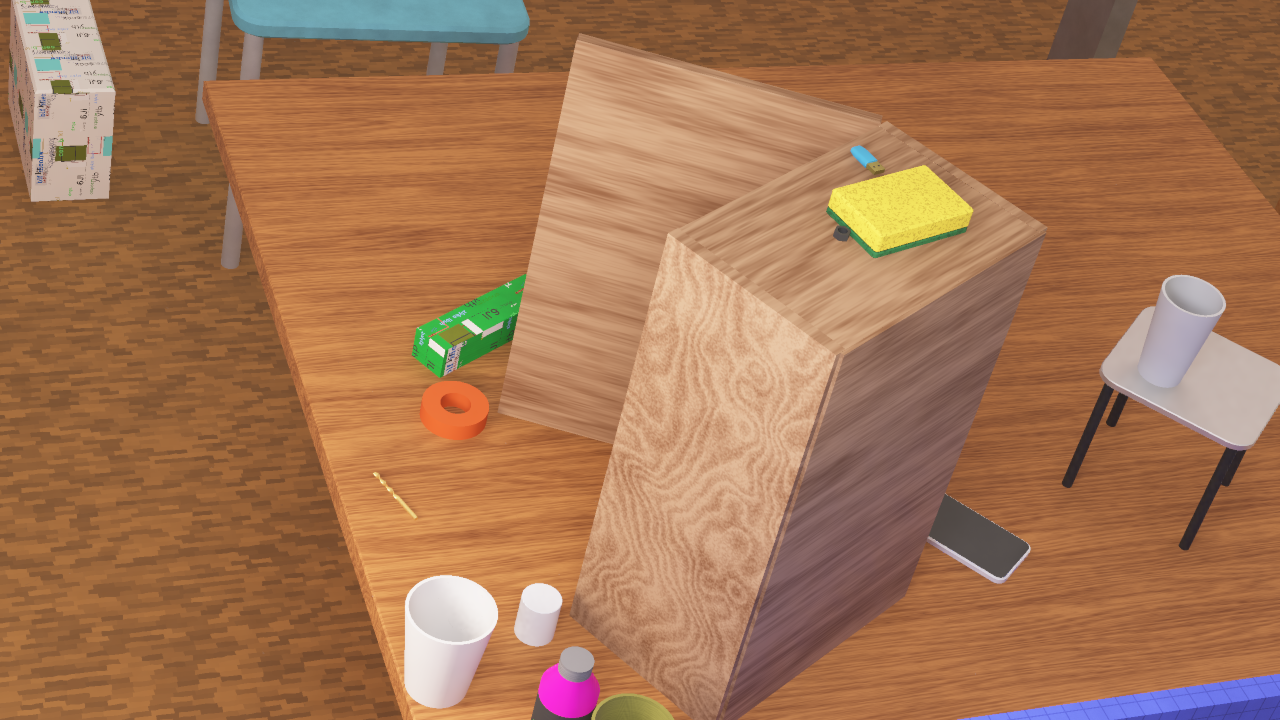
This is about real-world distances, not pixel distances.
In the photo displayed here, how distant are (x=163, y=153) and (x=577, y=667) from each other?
202.3cm

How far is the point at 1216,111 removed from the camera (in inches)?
180.01

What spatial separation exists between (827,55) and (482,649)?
2.570m

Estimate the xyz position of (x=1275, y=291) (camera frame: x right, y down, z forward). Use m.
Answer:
(0.782, -0.084, 2.872)

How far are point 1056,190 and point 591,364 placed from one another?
0.852m

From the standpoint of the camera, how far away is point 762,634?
6.841 ft

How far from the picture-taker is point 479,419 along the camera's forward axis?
2.381 m

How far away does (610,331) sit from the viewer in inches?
91.58

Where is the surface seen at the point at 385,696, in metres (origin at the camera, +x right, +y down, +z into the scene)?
(-0.331, 0.437, 3.034)

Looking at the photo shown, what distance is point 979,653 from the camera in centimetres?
229.5

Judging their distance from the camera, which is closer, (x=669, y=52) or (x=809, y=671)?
(x=809, y=671)

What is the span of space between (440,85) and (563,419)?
62.0cm

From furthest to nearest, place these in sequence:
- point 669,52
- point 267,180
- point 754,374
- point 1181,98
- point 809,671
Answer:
point 669,52, point 1181,98, point 267,180, point 809,671, point 754,374

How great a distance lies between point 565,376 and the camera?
2.372m

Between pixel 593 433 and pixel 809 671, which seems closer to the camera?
pixel 809 671

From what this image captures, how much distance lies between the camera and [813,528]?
202.7 cm

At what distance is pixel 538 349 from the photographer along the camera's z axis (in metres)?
2.357
